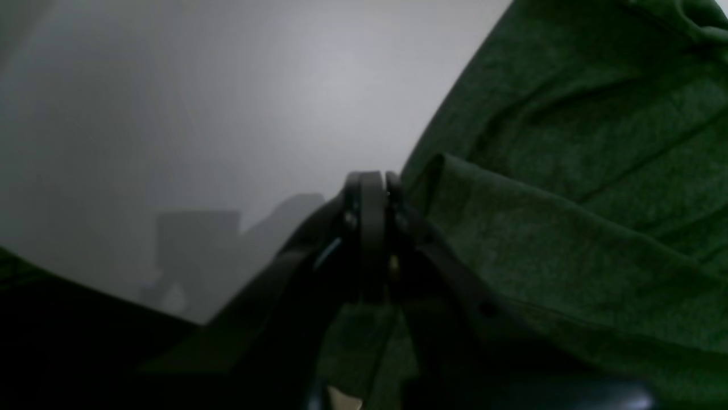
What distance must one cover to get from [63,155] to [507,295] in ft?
0.908

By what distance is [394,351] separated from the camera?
17.9cm

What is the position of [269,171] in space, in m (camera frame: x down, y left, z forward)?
(-0.022, 0.059, 0.181)

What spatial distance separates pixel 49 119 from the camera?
185mm

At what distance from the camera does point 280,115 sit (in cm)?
17.9

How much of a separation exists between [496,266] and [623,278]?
2.81 inches

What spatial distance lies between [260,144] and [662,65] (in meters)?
0.228

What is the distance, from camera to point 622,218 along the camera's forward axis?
0.568ft

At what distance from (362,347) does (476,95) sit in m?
0.157

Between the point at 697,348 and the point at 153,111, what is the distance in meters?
0.347

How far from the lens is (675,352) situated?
17.5 cm

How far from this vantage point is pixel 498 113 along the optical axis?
0.170 meters

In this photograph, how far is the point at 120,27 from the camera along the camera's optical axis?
18.1 cm

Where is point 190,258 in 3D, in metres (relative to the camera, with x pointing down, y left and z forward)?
(0.030, 0.108, 0.186)

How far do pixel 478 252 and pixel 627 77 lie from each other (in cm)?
12.7

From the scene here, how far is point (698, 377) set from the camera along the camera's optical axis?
0.176m

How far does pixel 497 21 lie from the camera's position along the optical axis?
169 millimetres

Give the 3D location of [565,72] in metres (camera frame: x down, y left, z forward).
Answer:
(-0.075, -0.108, 0.169)
